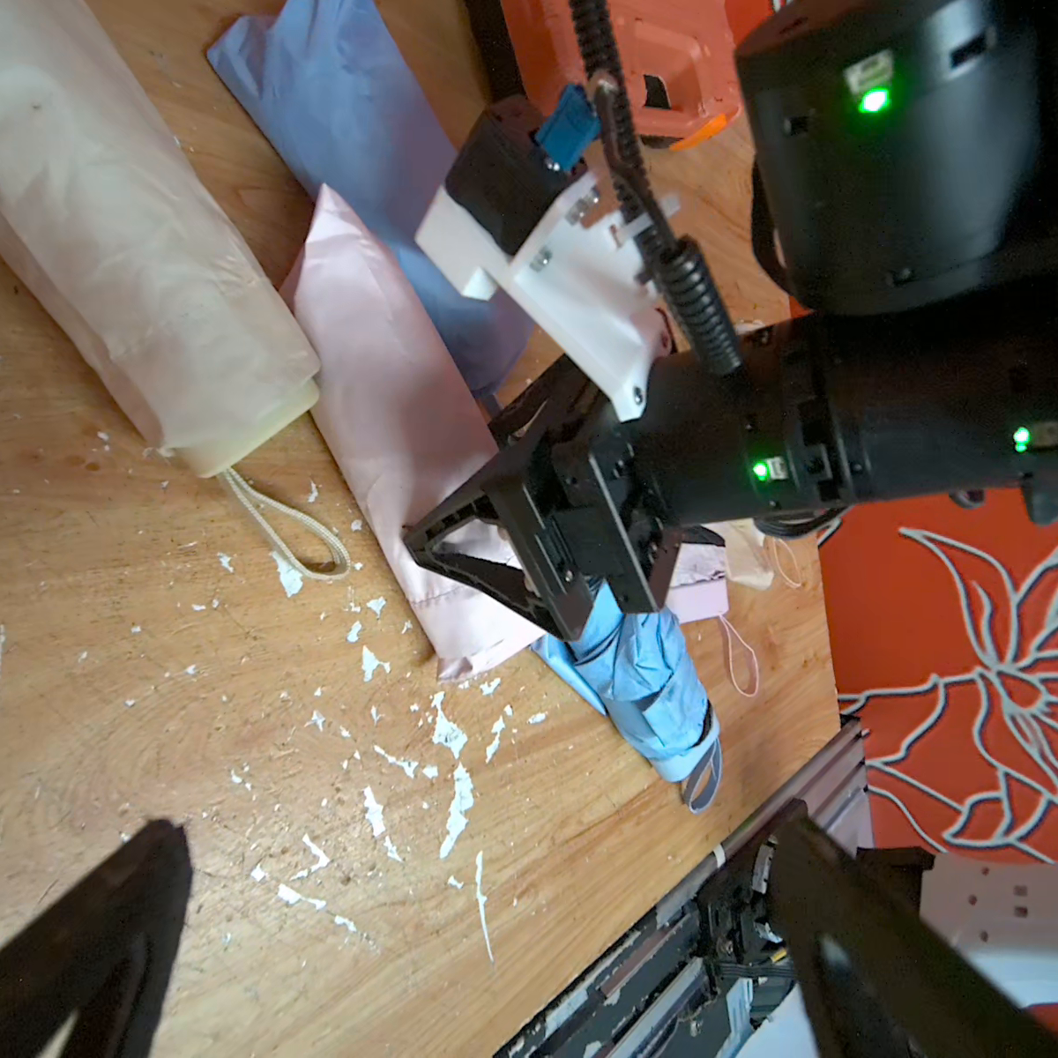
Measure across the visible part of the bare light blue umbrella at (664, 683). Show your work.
Physical span: about 5.9 cm
Edges: (617, 730), (690, 658)
Span in pixels = sqrt((690 - 617)^2 + (730 - 658)^2) = 103 px
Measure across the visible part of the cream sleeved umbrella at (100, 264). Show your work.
Physical span: about 5.8 cm
Edges: (46, 308), (202, 185)
Span in pixels = sqrt((202 - 46)^2 + (308 - 185)^2) = 199 px
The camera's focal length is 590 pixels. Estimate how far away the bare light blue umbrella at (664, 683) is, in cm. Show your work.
Distance = focal length * physical span / span in pixels = 590 * 5.9 / 103 = 33.8 cm
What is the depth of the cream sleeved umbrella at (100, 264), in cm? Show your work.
Distance = focal length * physical span / span in pixels = 590 * 5.8 / 199 = 17.2 cm
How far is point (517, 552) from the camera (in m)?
0.192
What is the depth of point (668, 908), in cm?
40.2
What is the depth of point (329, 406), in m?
0.237
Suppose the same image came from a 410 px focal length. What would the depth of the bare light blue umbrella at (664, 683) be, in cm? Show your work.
Distance = focal length * physical span / span in pixels = 410 * 5.9 / 103 = 23.5 cm
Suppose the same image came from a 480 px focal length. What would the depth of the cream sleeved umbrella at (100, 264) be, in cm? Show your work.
Distance = focal length * physical span / span in pixels = 480 * 5.8 / 199 = 14.0 cm
